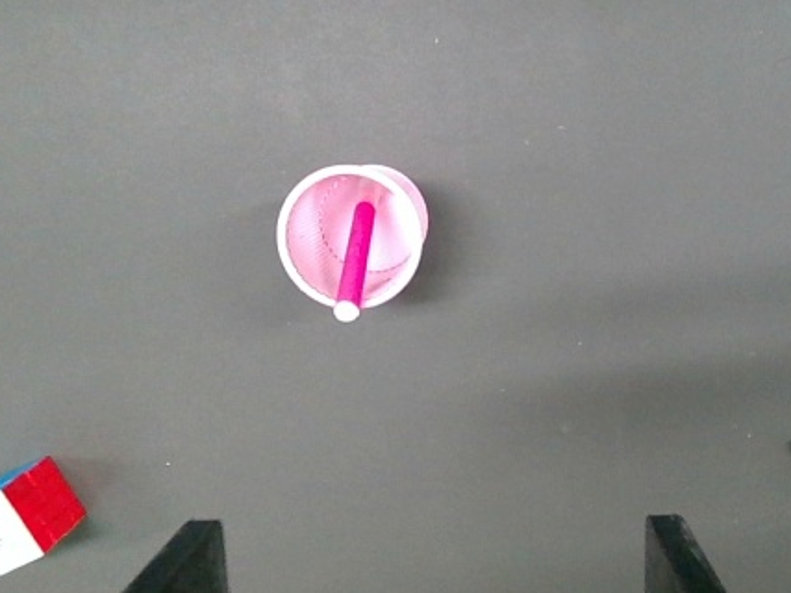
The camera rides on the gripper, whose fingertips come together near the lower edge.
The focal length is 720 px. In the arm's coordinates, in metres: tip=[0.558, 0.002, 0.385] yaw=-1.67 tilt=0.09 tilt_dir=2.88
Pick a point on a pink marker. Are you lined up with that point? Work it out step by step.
Pink marker: pixel (349, 304)
Where the gripper would land: (477, 283)
Offset right in the picture ≈ -0.074 m
Offset up in the picture ≈ 0.009 m, after correcting for the viewing angle (in raw pixels, the point is below the landing spot)
Picture right, in the arm's axes = (cos(yaw), sin(yaw)) = (cos(-1.67), sin(-1.67)) = (-0.099, -0.995)
Picture up, in the arm's axes = (-sin(yaw), cos(yaw)) = (0.995, -0.099)
Move = offset right · picture right + offset up · picture up = -0.074 · (-0.099, -0.995) + 0.009 · (0.995, -0.099) = (0.016, 0.073) m
New position = tip + move = (0.558, 0.002) + (0.016, 0.073) = (0.574, 0.075) m
Length of the move = √(0.016² + 0.073²) = 0.075 m
Lined up (within 0.02 m)? 0.075 ≥ 0.02, so no
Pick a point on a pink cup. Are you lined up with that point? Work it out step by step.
Pink cup: pixel (315, 219)
Where the gripper would land: (477, 283)
Offset right in the picture ≈ -0.114 m
Offset up in the picture ≈ 0.054 m
Picture right, in the arm's axes = (cos(yaw), sin(yaw)) = (cos(-1.67), sin(-1.67)) = (-0.099, -0.995)
Picture up, in the arm's axes = (-sin(yaw), cos(yaw)) = (0.995, -0.099)
Move = offset right · picture right + offset up · picture up = -0.114 · (-0.099, -0.995) + 0.054 · (0.995, -0.099) = (0.065, 0.108) m
New position = tip + move = (0.558, 0.002) + (0.065, 0.108) = (0.623, 0.110) m
Length of the move = √(0.065² + 0.108²) = 0.126 m
Lined up (within 0.02 m)? 0.126 ≥ 0.02, so no
